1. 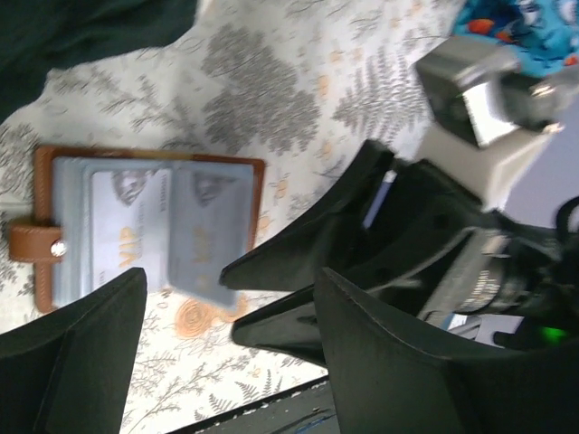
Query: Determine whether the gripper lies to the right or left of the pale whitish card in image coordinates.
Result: Right.
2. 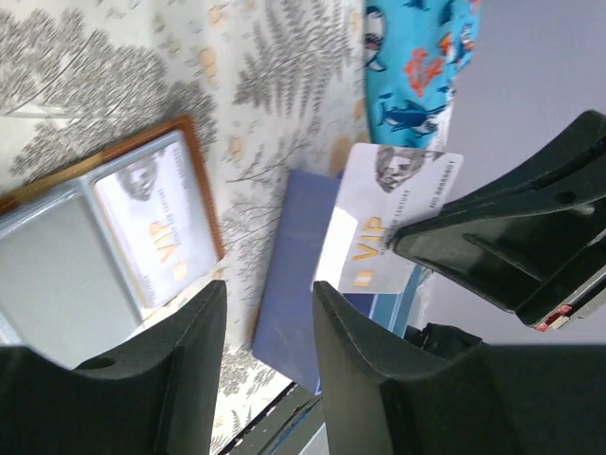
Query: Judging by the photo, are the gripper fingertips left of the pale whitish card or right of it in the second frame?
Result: Left.
